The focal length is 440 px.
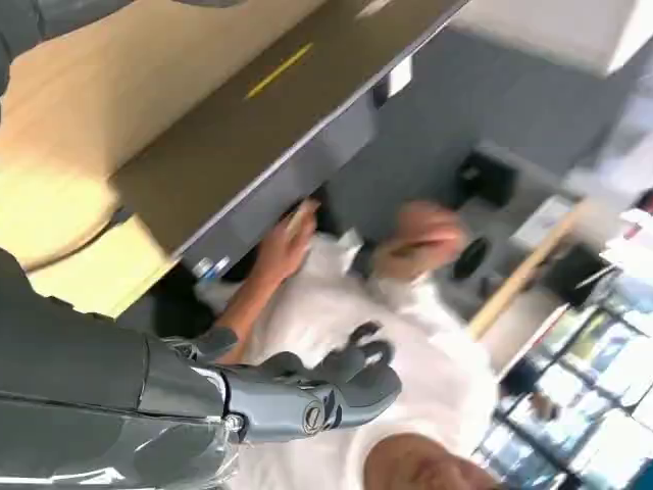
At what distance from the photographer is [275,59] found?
16.78 inches

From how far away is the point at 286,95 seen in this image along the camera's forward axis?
349 millimetres

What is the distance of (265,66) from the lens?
42.8 cm

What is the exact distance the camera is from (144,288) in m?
0.56

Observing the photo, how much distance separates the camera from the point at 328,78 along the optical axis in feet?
1.06

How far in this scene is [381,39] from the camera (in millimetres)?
315

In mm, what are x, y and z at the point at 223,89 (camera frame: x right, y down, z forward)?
(-108, -163, 455)

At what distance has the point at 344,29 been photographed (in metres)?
0.38

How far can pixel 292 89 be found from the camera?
0.35 metres

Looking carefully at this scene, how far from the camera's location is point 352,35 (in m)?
0.36
